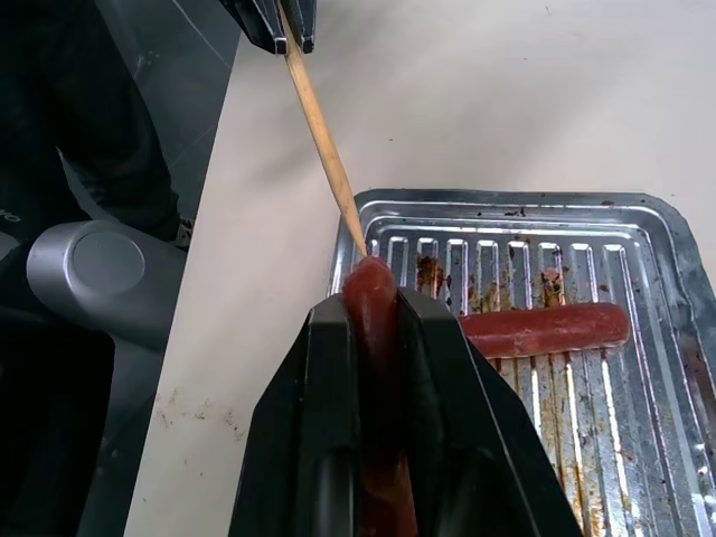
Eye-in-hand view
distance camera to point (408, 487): 7.7 centimeters
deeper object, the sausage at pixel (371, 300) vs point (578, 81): point (578, 81)
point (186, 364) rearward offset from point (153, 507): 2.6 centimeters
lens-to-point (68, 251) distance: 32.7 centimeters
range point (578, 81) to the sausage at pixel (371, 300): 22.1 centimeters
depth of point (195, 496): 16.2 centimeters
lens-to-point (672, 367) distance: 15.8 centimeters
